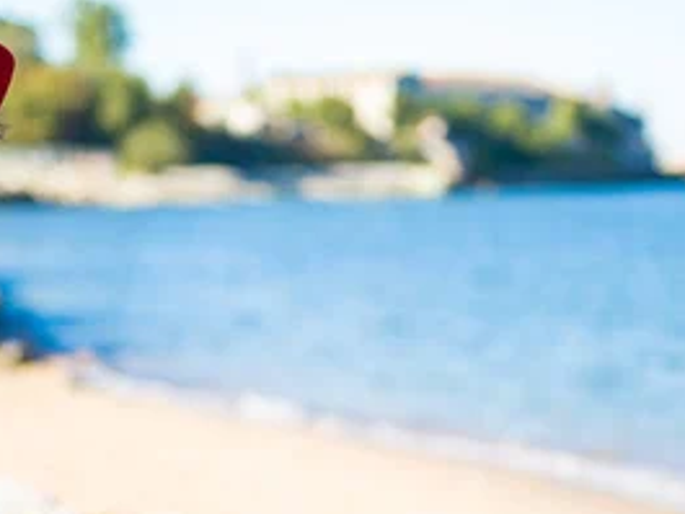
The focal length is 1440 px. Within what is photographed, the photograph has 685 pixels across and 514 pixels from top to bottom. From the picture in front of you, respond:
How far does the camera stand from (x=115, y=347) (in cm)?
2532

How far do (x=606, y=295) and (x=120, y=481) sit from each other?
26944mm

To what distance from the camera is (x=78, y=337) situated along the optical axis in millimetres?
26803

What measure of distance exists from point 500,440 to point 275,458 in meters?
3.22

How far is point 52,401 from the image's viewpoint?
54.0ft

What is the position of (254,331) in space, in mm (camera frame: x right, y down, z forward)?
(-1723, 1472, 28140)

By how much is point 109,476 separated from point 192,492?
0.87m

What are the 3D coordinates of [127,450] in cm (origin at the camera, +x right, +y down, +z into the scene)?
(-196, 177, 1305)

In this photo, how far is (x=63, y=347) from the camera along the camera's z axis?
25.0 meters

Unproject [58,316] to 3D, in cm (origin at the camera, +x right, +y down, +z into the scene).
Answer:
(-608, 127, 3069)

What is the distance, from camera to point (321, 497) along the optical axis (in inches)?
435

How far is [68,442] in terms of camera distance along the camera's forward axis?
43.7ft

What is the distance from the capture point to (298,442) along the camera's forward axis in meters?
14.3

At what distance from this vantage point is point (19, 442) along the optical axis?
13057mm

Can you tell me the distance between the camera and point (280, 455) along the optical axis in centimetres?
1330

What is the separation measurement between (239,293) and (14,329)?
450 inches
